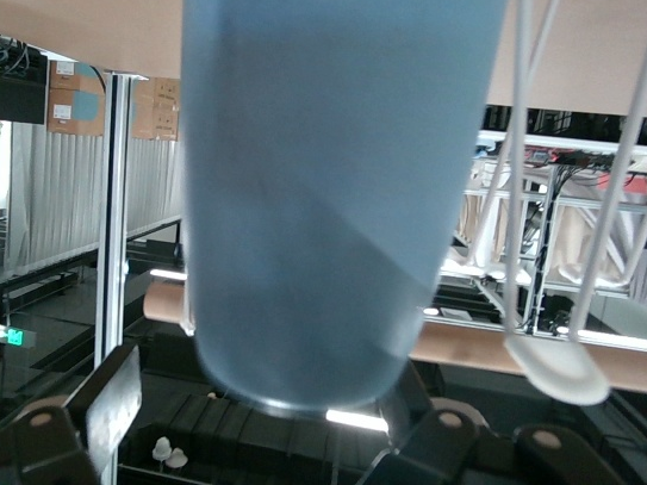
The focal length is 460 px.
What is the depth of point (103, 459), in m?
0.118
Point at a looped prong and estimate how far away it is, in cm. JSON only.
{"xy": [553, 366], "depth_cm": 11.9}
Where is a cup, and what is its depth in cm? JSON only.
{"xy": [321, 151], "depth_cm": 11.0}
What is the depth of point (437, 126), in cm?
11.3
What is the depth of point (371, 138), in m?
0.110
